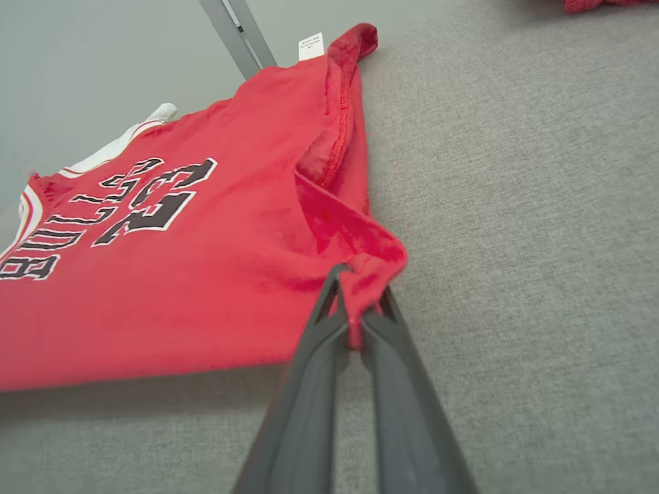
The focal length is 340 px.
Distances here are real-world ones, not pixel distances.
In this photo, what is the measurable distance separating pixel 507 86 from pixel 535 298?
0.148 meters

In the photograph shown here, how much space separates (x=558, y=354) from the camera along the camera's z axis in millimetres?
119

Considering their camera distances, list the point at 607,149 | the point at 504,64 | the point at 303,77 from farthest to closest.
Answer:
the point at 303,77, the point at 504,64, the point at 607,149

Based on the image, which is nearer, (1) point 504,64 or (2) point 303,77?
(1) point 504,64

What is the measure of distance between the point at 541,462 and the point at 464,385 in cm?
3.3

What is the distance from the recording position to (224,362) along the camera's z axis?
13.7cm

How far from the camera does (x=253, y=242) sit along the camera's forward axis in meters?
0.165

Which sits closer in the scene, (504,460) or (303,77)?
(504,460)

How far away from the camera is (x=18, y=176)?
0.925 meters

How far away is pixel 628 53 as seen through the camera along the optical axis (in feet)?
0.619

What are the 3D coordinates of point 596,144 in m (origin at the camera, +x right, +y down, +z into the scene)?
(0.132, -0.051, 0.159)

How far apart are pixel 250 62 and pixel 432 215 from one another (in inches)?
27.07

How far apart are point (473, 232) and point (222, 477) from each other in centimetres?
15.8

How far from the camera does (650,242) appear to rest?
0.412 ft

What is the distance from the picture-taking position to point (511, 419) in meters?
0.116

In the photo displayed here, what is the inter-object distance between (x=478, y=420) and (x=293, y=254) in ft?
0.318

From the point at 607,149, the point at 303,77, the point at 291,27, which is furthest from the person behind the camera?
the point at 291,27

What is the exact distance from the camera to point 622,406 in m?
0.104

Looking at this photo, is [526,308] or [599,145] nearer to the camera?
[526,308]

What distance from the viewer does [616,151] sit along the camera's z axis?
0.500 ft

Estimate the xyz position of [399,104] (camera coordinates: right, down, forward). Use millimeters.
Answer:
(50, -102, 241)

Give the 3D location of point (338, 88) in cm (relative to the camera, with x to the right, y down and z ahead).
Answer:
(0.6, -10.8, 23.0)

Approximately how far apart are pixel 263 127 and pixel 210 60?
1.850 ft
